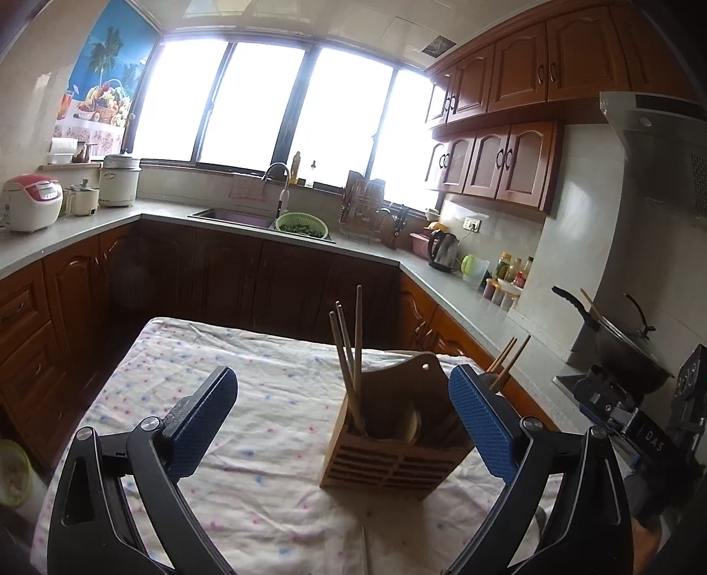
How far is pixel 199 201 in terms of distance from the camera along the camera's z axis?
64.96 inches

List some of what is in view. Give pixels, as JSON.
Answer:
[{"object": "green cup", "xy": [13, 473]}, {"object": "wok", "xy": [627, 354]}, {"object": "range hood", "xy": [653, 132]}]

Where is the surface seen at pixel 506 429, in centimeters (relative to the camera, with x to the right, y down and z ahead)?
(5.1, 4.3, 6.5)

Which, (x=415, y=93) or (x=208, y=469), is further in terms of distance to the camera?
(x=415, y=93)

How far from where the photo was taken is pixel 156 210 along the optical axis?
124.0cm

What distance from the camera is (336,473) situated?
0.838 feet

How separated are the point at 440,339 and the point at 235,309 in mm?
1043

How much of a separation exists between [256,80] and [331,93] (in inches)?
23.51

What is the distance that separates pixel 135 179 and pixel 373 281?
1.514 metres

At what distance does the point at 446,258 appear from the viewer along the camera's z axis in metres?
1.508

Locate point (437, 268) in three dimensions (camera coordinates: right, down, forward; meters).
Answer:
(0.565, -0.129, 1.520)

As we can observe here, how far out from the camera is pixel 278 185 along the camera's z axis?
5.543 ft

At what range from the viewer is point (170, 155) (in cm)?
163.9

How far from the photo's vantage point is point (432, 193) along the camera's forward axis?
2.052 metres

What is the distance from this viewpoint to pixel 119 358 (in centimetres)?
109.4

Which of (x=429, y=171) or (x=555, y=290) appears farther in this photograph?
(x=429, y=171)

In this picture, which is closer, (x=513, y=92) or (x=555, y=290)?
(x=555, y=290)

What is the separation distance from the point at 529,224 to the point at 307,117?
5.452 feet
